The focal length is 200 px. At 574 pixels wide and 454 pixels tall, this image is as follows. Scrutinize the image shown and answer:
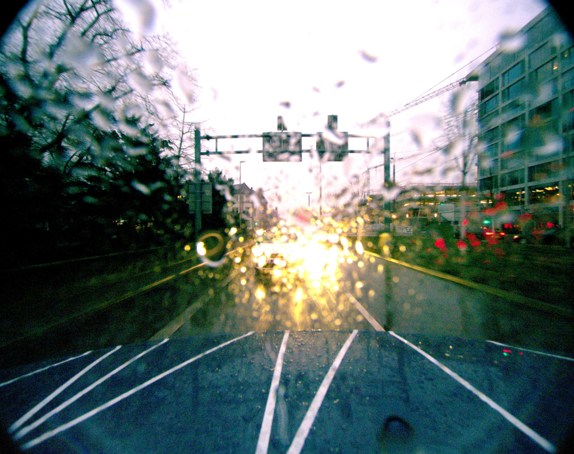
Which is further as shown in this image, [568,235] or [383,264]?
[568,235]

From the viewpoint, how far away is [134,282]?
6.01 meters

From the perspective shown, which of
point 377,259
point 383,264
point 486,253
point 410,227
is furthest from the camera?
point 410,227

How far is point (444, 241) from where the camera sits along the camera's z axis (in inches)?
760

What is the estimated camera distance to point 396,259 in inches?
349

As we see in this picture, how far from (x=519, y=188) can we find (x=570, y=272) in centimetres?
4303

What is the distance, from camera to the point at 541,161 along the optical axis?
104 ft

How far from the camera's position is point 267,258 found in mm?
6492

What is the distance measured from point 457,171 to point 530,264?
4493 mm

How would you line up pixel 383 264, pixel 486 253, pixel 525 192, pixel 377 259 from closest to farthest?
1. pixel 383 264
2. pixel 377 259
3. pixel 486 253
4. pixel 525 192

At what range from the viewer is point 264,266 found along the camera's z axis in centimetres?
643

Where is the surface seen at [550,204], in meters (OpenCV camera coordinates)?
(39.68, -3.80, 30.46)

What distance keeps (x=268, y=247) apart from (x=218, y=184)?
53.8ft

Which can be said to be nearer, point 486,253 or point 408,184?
point 486,253

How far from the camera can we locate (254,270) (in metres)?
6.74

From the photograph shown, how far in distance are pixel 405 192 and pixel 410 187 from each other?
4777mm

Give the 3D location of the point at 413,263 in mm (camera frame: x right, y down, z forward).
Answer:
(4977, 1366, 8004)

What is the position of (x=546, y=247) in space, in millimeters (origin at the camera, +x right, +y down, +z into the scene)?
(17711, 1229, 13810)

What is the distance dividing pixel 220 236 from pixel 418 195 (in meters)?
76.1

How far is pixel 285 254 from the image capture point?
21.5 feet

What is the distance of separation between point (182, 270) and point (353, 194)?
13.9 m

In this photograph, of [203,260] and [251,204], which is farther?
[251,204]

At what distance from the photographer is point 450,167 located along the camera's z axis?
7477 mm
